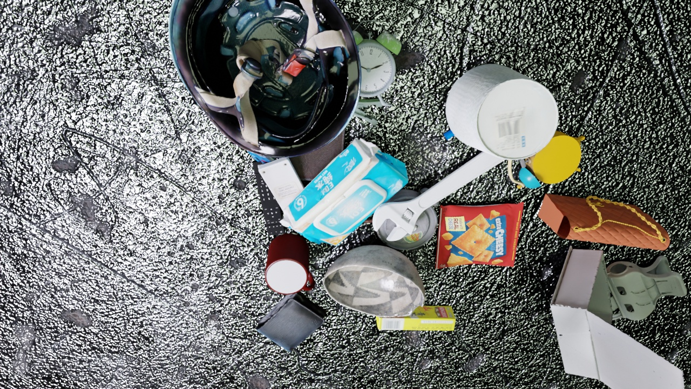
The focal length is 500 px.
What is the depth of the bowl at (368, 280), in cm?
86.8
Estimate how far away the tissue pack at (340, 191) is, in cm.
80.1
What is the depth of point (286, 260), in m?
0.83
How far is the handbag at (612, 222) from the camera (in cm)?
83.5
